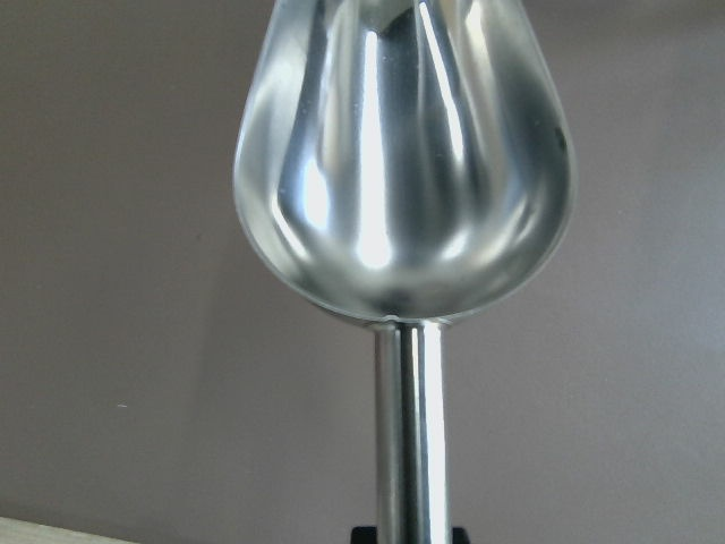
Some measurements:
| lens-to-point at column 316, row 486 distance (cm) | 37 |
| camera range to the point at column 2, row 417 (cm) | 36 |
| farther one between the point at column 690, row 486 and the point at column 409, row 354 | point at column 690, row 486 |
| the point at column 596, row 411 depth estimate (cm) | 38 |
| the point at column 164, row 469 depth (cm) | 36 |
